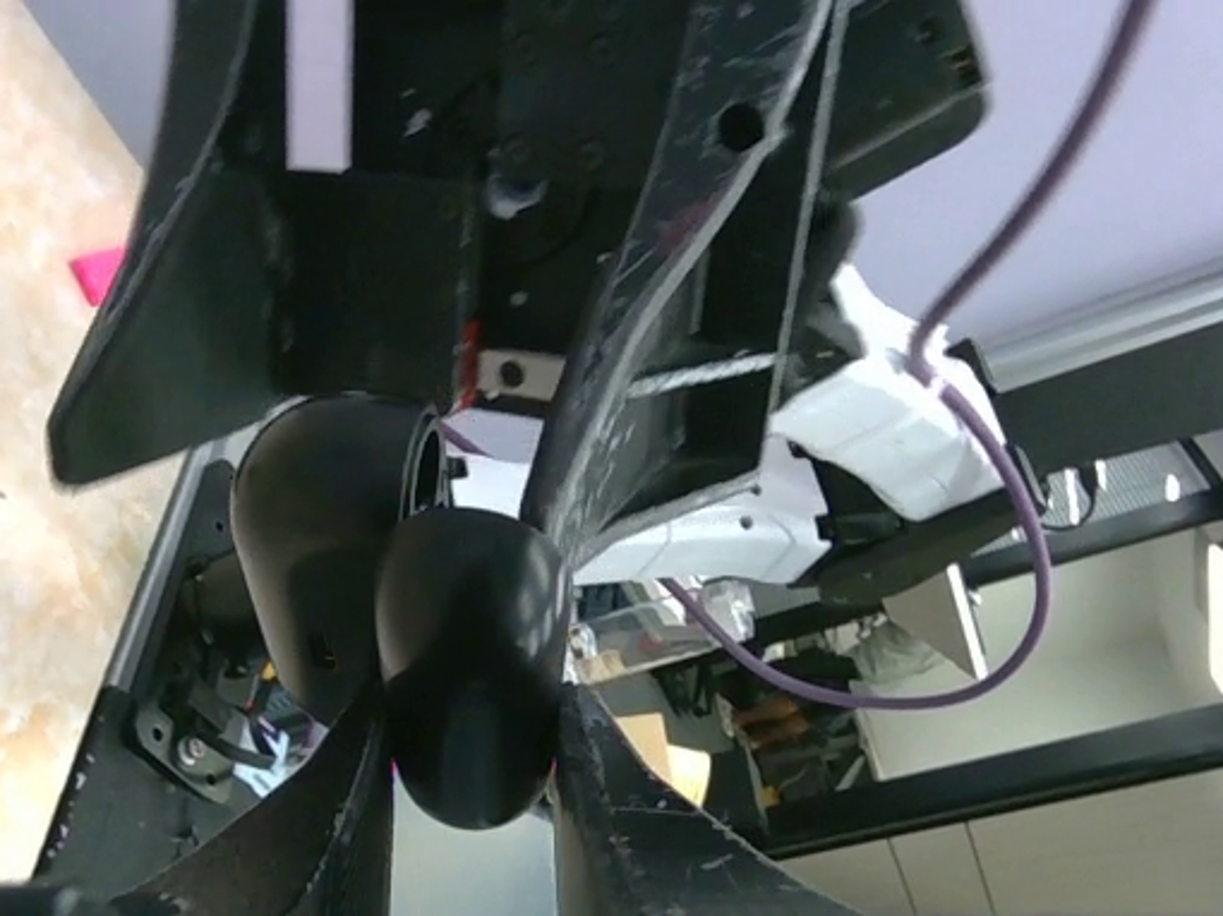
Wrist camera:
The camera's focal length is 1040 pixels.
Tip to tip, the charging case measures about 0.043 m.
The width across the charging case works out to 0.023 m.
The distance between the camera and the charging case comes out to 0.131 m.
